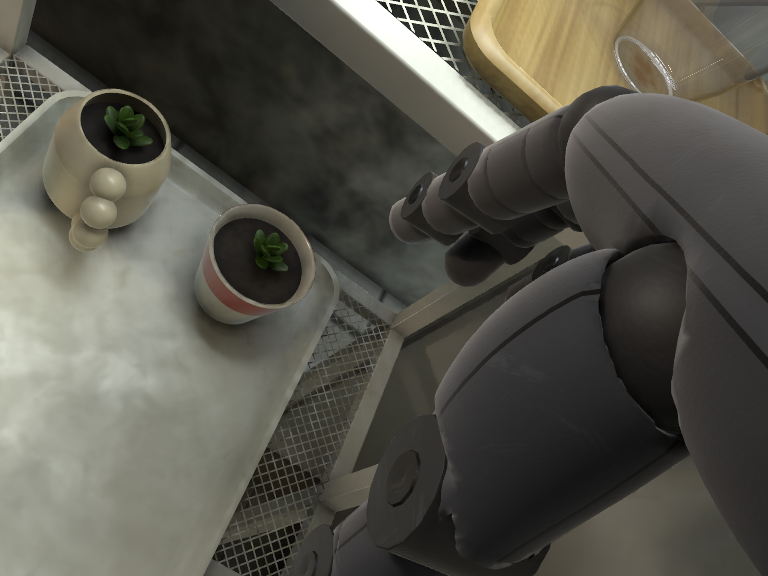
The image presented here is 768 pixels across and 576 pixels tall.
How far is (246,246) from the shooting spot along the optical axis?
2.073 feet

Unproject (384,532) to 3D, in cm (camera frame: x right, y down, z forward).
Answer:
(0.0, 3.8, 10.8)

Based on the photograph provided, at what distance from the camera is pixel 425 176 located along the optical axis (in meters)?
0.199

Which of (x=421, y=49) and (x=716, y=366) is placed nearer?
(x=716, y=366)

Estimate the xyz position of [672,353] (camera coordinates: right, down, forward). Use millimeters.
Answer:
(33, 8, 79)

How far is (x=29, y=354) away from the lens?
56.4 cm

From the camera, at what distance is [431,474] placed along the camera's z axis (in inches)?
4.11

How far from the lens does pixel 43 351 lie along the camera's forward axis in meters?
0.571

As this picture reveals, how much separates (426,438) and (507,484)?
0.020 metres

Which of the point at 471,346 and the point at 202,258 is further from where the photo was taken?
the point at 202,258

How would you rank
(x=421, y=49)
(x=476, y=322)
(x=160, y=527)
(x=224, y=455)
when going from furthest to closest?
1. (x=476, y=322)
2. (x=224, y=455)
3. (x=160, y=527)
4. (x=421, y=49)

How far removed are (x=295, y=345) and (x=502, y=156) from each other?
567 millimetres

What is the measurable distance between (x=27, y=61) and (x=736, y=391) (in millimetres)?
747

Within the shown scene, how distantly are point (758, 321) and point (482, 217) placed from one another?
109 millimetres

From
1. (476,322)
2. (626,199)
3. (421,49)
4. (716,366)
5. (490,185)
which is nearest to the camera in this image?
(716,366)

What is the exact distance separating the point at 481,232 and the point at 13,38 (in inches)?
24.26

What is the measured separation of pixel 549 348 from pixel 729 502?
0.027 meters

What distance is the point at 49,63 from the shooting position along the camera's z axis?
68.1 centimetres

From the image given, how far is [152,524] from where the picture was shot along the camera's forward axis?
566 mm

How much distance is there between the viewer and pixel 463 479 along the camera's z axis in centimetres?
9.7

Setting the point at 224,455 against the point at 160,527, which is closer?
the point at 160,527

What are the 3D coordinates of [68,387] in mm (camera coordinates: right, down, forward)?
(-261, 82, 571)

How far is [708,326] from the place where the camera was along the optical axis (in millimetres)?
72
